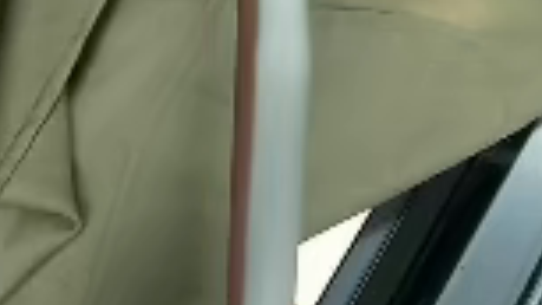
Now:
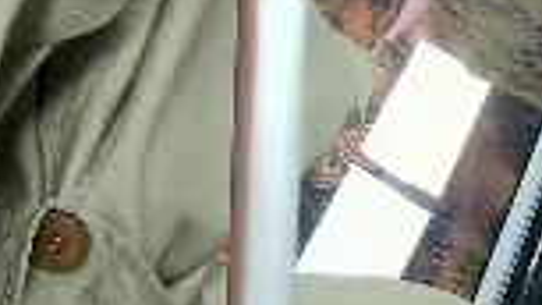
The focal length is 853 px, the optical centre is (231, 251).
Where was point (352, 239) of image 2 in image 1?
out of view
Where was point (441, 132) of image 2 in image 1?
out of view
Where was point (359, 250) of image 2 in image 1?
out of view
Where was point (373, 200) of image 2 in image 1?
out of view
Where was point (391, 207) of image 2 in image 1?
out of view
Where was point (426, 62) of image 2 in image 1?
out of view
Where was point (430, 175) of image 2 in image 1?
out of view
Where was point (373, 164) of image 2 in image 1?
out of view
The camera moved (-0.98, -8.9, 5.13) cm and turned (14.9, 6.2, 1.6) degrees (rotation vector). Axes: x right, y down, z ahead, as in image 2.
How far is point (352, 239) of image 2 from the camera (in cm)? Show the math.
Same point in image 1: out of view, so can't triangulate
Depth by eye ≈ 35.5 cm
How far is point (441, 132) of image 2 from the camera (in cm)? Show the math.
Same point in image 1: out of view, so can't triangulate
Depth by eye ≈ 37.7 cm
